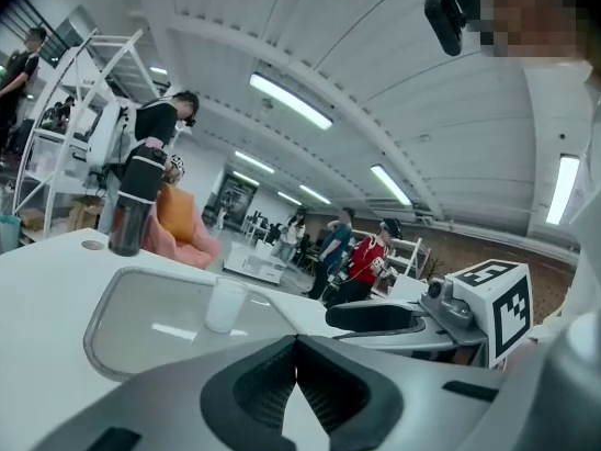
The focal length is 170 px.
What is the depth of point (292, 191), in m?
5.171
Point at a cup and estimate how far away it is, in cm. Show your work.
Position in the image: (225, 305)
Edge pixels: (209, 301), (240, 311)
Span in pixels = √((240 - 209)² + (311 - 301)²) = 33 px
True span ≈ 5.2 cm
Distance from the camera = focal length · true span / span in pixels = 170 · 5.2 / 33 = 26.8 cm
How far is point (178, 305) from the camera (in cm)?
25.4
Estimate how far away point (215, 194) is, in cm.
490.5
